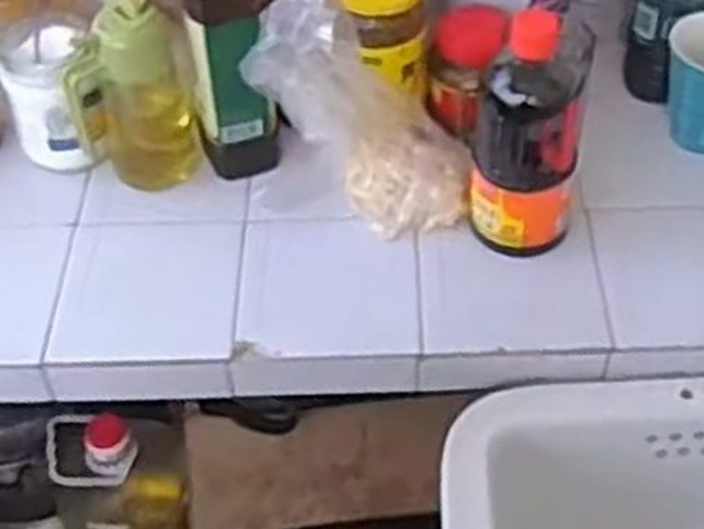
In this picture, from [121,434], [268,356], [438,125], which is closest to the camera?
[268,356]

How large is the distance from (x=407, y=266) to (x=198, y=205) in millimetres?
206

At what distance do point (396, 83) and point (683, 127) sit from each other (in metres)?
0.27

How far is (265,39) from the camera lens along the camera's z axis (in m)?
0.83

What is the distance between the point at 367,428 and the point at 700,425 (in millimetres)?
439

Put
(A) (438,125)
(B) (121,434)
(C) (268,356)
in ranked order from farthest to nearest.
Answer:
(B) (121,434), (A) (438,125), (C) (268,356)

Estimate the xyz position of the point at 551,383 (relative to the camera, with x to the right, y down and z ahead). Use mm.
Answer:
(158, 94, 877)

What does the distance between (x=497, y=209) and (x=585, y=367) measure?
0.14 m

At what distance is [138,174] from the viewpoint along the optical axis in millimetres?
1002

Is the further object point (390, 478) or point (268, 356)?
point (390, 478)

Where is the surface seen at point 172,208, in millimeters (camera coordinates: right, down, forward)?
(-162, -51, 987)

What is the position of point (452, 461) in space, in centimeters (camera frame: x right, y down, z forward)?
(7.6, 14.8, 83.7)

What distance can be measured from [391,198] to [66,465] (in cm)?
56.9

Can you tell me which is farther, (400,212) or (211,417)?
(211,417)

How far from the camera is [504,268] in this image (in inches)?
36.40

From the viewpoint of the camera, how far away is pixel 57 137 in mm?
967

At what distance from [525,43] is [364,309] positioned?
0.830ft

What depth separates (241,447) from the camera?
1.25m

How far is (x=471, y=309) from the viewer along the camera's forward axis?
2.928ft

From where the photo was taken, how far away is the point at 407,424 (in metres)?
1.24

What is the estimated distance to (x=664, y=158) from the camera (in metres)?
1.01

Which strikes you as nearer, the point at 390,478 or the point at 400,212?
the point at 400,212

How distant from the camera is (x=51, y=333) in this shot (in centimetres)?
90.0
